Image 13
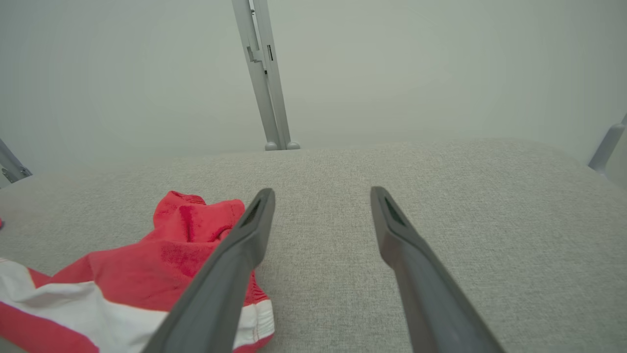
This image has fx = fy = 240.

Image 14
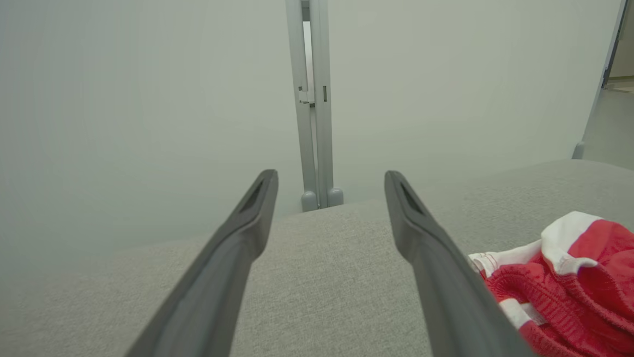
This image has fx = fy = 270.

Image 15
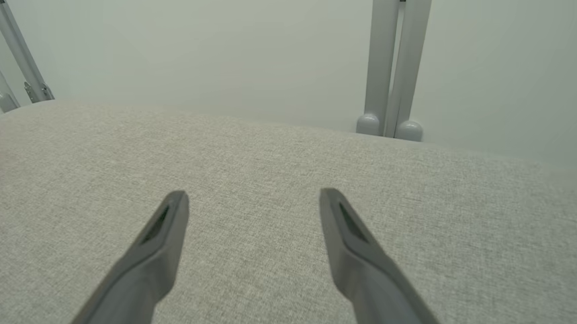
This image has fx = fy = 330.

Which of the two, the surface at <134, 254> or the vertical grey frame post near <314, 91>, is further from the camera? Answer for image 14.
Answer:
The vertical grey frame post near <314, 91>.
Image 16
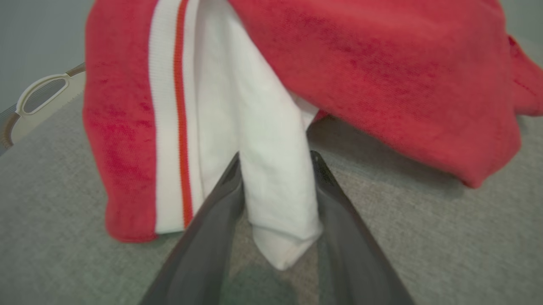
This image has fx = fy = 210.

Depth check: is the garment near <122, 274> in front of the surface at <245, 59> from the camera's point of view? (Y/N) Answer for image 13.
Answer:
Y.
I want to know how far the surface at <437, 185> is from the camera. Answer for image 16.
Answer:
Around 94 mm.
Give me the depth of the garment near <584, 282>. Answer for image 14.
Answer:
Around 188 mm.
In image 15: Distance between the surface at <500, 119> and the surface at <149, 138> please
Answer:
Around 491 mm.
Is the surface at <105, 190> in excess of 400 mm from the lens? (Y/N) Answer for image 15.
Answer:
N.
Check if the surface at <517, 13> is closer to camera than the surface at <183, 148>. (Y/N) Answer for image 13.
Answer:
Y.
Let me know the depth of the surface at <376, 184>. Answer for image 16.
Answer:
Around 95 mm.
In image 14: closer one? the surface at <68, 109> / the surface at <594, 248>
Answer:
The surface at <594, 248>.
